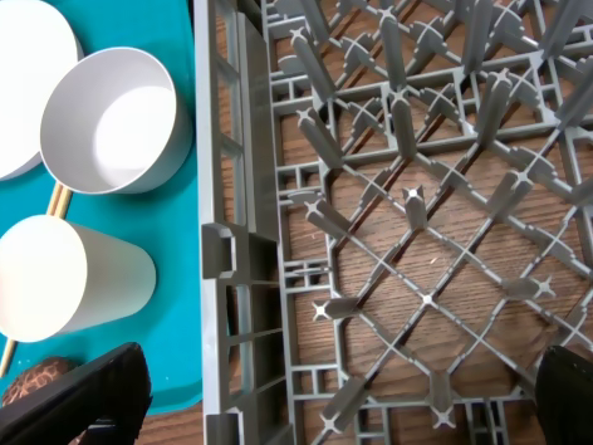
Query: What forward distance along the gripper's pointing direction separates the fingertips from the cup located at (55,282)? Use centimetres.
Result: 13.7 cm
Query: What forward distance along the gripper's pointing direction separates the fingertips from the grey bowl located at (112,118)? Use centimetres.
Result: 28.4 cm
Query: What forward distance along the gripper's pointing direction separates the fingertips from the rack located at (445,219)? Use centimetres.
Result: 18.4 cm
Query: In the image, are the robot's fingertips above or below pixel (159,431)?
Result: Above
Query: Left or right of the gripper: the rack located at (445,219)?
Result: Right
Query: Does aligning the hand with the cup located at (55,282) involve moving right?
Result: No
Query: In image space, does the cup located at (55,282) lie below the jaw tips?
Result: No
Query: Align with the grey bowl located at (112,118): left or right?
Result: Left
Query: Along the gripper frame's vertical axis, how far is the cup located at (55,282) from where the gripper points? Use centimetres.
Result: 6.9 cm down
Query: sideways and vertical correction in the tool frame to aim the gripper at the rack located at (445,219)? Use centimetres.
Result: 7.1 cm right, 4.7 cm down
